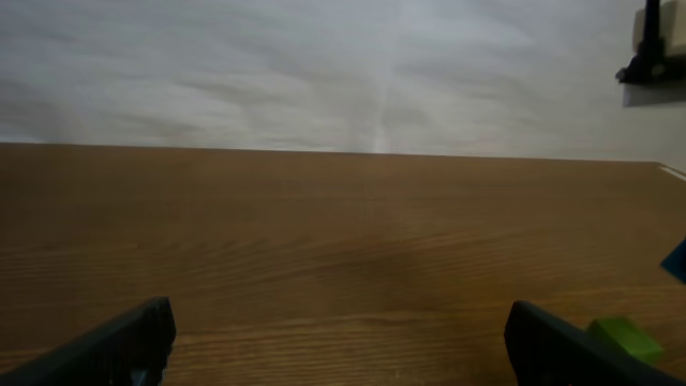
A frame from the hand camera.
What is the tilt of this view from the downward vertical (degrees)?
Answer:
~61°
